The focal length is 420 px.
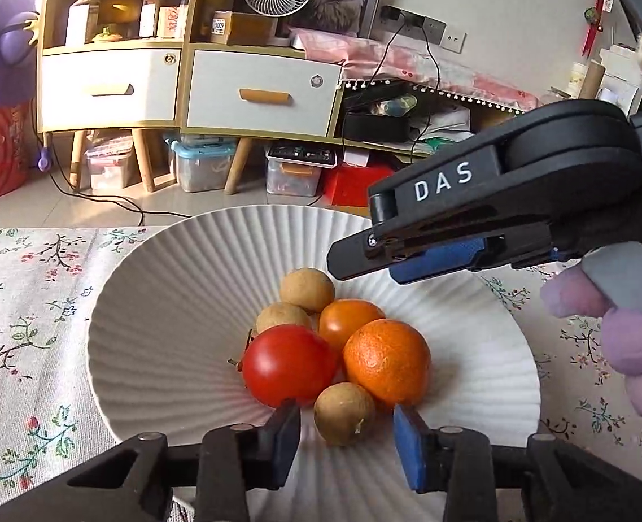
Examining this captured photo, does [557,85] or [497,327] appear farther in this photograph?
[557,85]

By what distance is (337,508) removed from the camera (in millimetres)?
122

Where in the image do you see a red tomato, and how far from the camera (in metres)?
[289, 364], 0.168 metres

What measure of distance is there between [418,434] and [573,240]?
0.073m

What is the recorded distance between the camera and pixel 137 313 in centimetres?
17.8

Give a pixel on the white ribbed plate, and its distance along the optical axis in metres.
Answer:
[162, 312], 0.190 metres

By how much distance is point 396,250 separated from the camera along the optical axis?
0.145 meters

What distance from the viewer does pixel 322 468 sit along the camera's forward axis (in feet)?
0.482

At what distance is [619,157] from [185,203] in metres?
1.068

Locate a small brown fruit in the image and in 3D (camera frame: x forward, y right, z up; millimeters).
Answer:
(344, 413), at (156, 9, -59)

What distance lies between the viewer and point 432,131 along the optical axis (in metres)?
1.133

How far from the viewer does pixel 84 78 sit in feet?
2.726

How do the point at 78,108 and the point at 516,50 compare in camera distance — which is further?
the point at 516,50

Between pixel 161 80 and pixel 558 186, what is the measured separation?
1004 millimetres

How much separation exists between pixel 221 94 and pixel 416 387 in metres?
0.944

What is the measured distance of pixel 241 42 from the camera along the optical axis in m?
0.899

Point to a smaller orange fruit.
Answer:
(351, 323)

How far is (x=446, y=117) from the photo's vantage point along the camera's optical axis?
115.1cm

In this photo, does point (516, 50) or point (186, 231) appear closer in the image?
point (186, 231)

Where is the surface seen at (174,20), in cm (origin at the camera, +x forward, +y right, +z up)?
(90.9, -37.8, 62.6)

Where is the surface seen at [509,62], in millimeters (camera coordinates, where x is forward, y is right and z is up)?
(1287, 656, 737)
